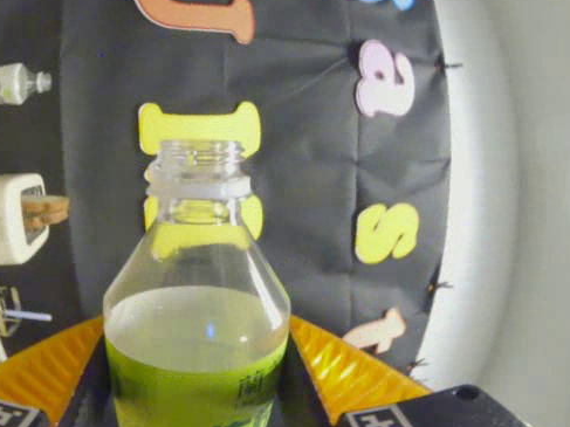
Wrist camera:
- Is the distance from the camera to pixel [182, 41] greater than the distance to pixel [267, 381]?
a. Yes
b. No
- a. Yes
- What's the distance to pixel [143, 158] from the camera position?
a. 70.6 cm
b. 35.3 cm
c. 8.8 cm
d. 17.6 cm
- a. 70.6 cm
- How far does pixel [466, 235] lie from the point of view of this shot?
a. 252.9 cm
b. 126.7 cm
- b. 126.7 cm
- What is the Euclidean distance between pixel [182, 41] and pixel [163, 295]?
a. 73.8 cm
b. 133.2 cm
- a. 73.8 cm
